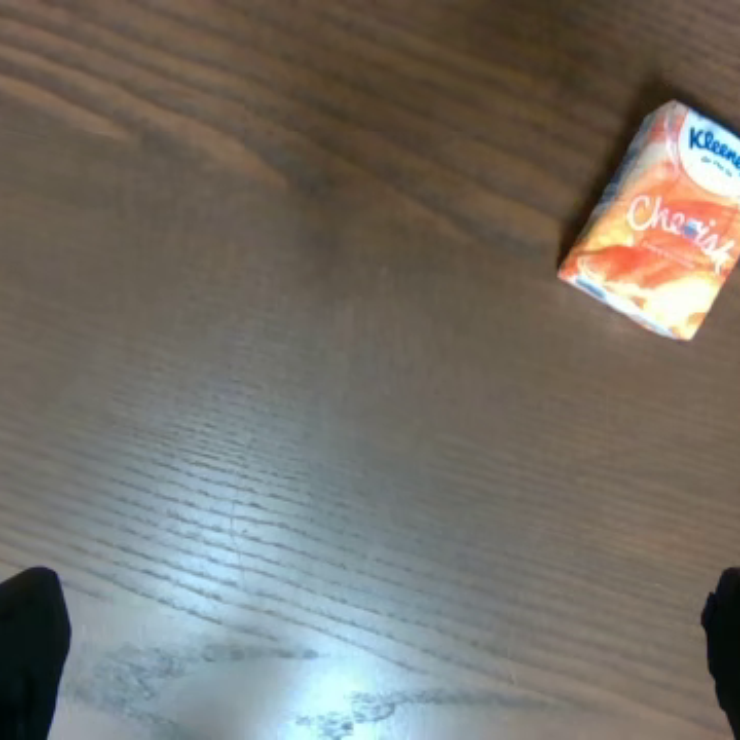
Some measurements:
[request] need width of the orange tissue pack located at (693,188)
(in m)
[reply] It's about 0.053 m across.
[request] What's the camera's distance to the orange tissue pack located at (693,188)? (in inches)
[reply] 9.4 in from the camera.
